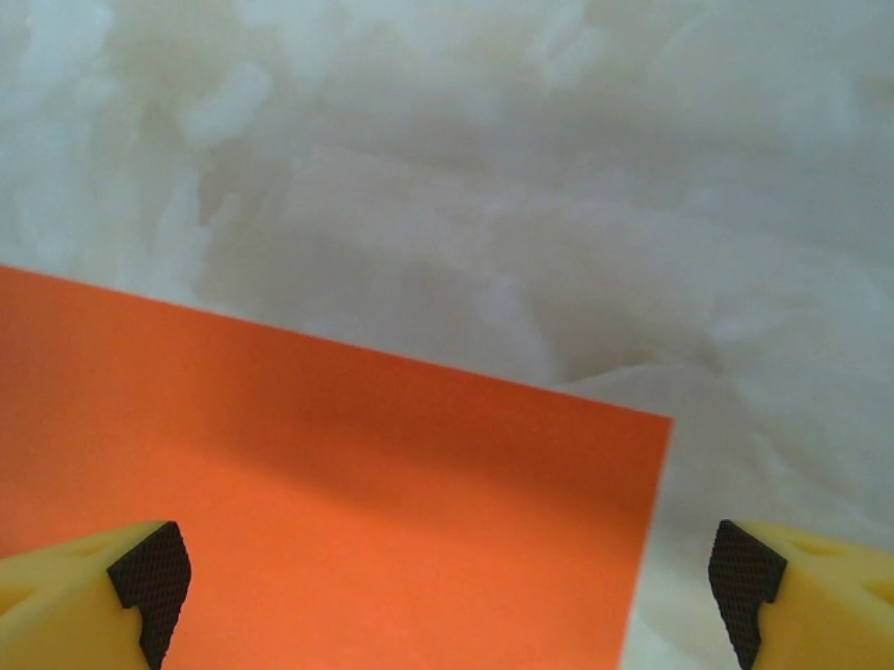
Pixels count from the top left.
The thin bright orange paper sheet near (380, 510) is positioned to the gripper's left.
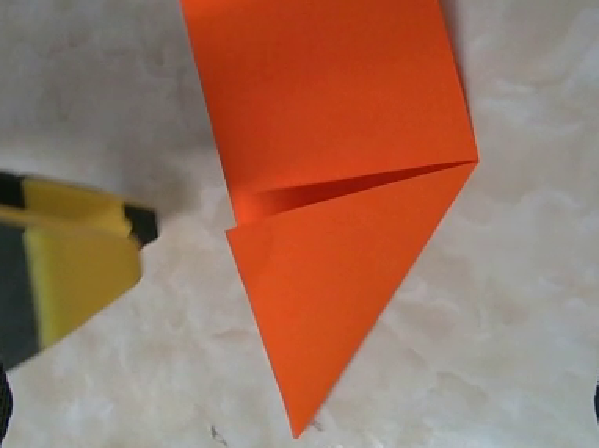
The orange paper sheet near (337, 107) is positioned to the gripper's right.
